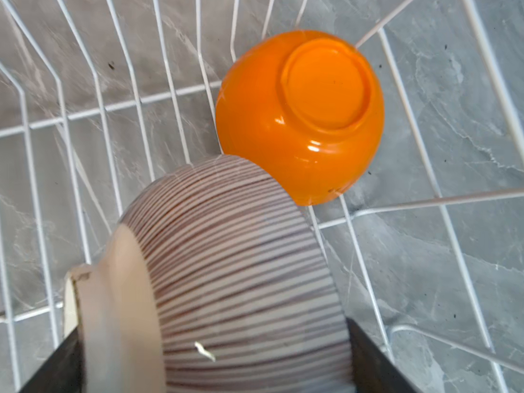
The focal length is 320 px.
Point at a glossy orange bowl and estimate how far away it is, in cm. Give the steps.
Pixel: (300, 116)
Edge pixels: (235, 62), (373, 158)
Size in the image = √((373 - 235)² + (158 - 62)²) = 168 px
Real size ≈ 10.3 cm
Distance from the camera = focal length · real size / size in the image = 320 · 10.3 / 168 = 19.6 cm
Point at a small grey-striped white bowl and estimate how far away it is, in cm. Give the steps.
Pixel: (231, 252)
Edge pixels: (78, 309), (340, 299)
Size in the image = √((340 - 78)² + (309 - 299)²) = 262 px
Real size ≈ 6.4 cm
Distance from the camera = focal length · real size / size in the image = 320 · 6.4 / 262 = 7.8 cm
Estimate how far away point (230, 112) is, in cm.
21.4
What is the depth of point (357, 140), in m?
0.18
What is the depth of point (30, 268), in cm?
22.4
